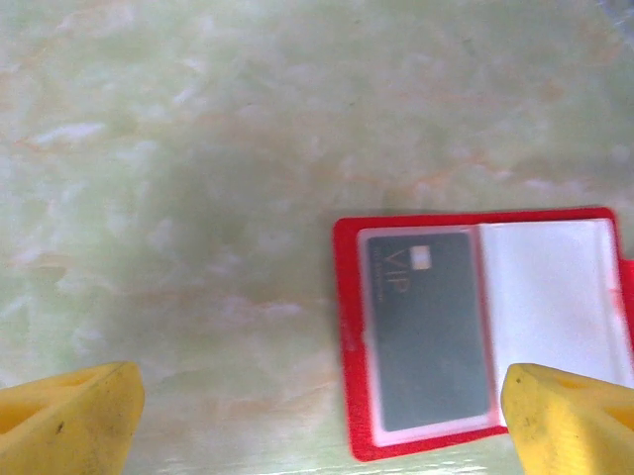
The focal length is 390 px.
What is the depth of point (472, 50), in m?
0.22
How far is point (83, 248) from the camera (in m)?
0.17
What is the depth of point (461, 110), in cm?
20.9
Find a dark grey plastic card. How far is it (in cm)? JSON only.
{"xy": [423, 319], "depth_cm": 17.9}
